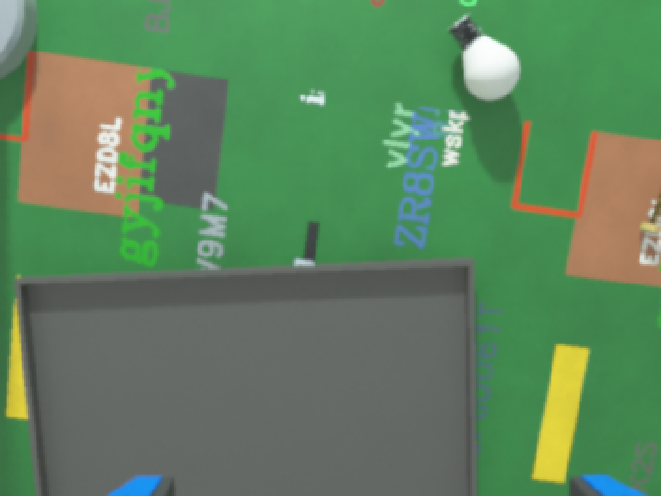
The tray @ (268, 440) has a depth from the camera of 41.4 centimetres.
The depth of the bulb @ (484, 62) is 37.2 centimetres.
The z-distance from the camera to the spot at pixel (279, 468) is 41.6 centimetres.
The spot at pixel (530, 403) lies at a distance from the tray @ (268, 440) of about 18.7 centimetres.
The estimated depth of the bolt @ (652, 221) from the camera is 40.5 centimetres.
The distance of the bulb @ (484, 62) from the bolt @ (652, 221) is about 15.9 centimetres.
